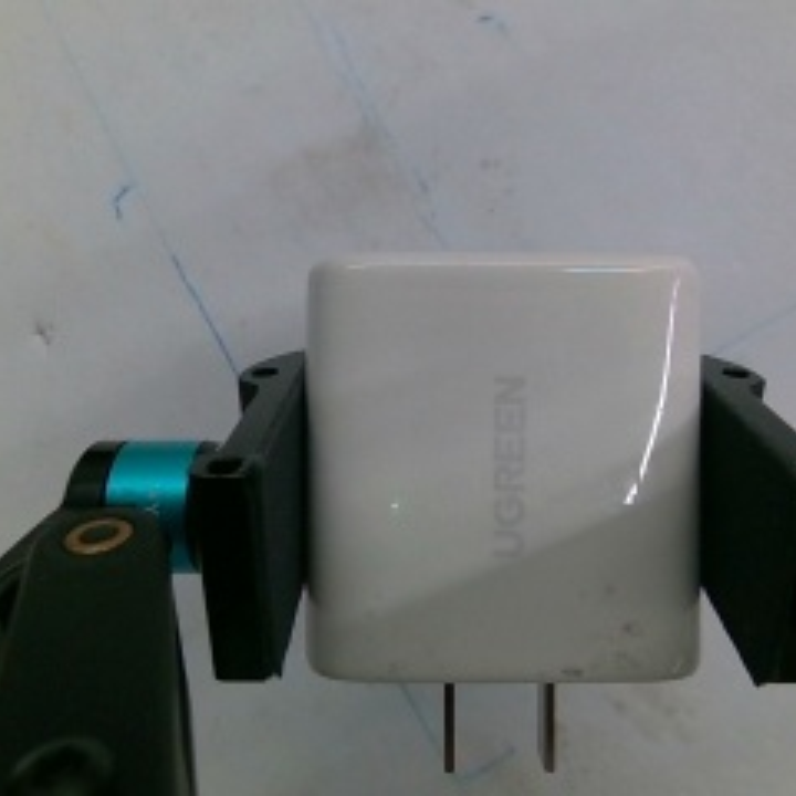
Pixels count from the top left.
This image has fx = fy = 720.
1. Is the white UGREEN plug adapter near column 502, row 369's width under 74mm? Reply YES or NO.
YES
